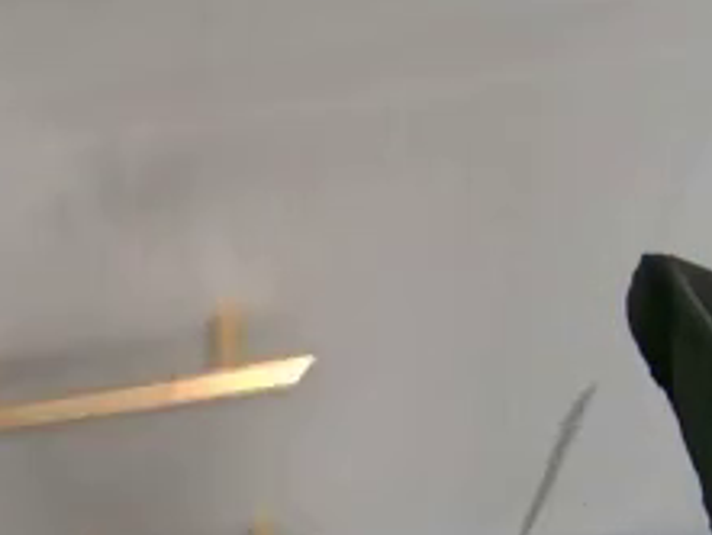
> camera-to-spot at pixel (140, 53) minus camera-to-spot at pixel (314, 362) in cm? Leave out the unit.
-15.3
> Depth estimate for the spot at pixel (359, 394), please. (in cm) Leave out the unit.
45.0
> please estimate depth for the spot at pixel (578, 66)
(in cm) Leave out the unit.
31.1
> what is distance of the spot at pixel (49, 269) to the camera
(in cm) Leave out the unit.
33.1
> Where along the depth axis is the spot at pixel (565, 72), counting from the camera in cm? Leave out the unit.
31.2
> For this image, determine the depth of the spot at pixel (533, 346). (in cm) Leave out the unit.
44.4
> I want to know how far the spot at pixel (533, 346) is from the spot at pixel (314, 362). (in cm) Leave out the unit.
9.0
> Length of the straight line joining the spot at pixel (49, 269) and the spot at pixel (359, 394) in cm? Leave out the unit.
16.3
